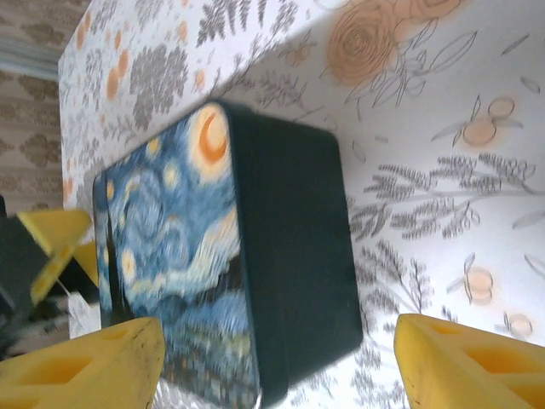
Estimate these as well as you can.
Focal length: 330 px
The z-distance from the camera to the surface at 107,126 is 44 cm.
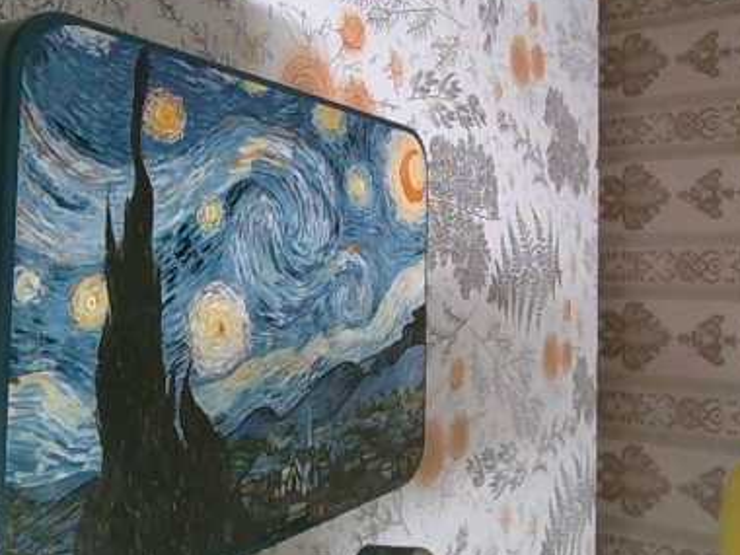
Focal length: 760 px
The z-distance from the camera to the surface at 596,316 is 80 cm.
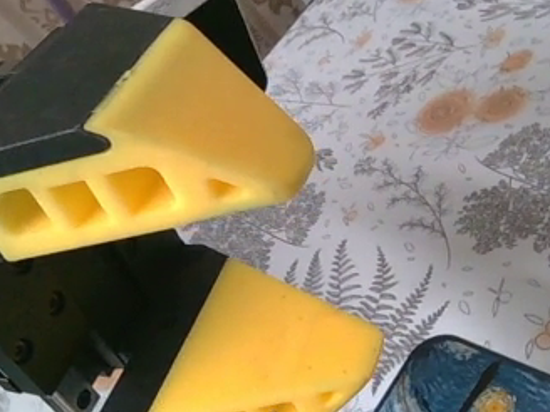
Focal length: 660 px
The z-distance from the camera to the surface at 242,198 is 12 cm.
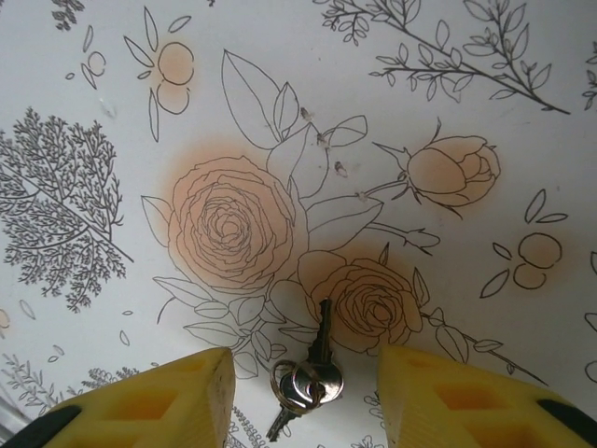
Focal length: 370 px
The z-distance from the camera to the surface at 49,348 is 13 cm.
